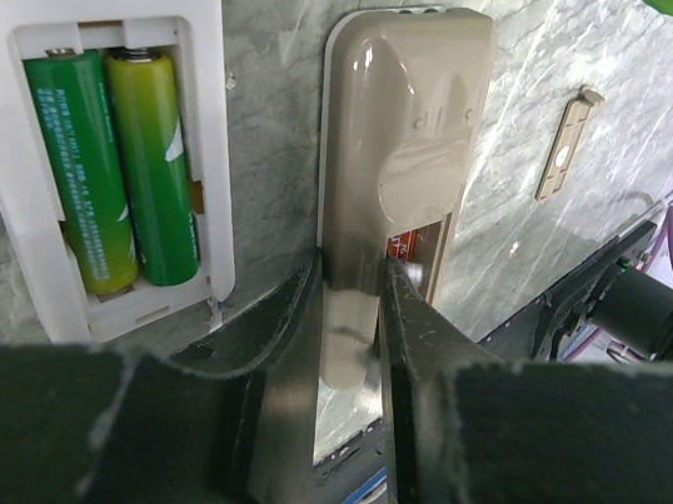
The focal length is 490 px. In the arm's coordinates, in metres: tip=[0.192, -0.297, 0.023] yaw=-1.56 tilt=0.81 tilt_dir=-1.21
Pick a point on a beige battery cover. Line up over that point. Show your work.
Beige battery cover: pixel (405, 71)
Where the gripper would land: (355, 265)
Error right in the picture ≈ 0.011 m
Error up in the picture ≈ 0.060 m
Picture right, in the arm's axes = (cos(yaw), sin(yaw)) = (cos(-1.56), sin(-1.56)) = (0.011, -1.000)
Picture up, in the arm's axes = (-sin(yaw), cos(yaw)) = (1.000, 0.011)
Move = error right · picture right + error up · picture up = 0.011 · (0.011, -1.000) + 0.060 · (1.000, 0.011) = (0.060, -0.010) m
Goal = tip + move = (0.192, -0.297) + (0.060, -0.010) = (0.252, -0.307) m
Distance to move = √(0.060² + (-0.010)²) = 0.061 m
Already lined up (within 0.02 m)? 0.061 ≥ 0.02, so no
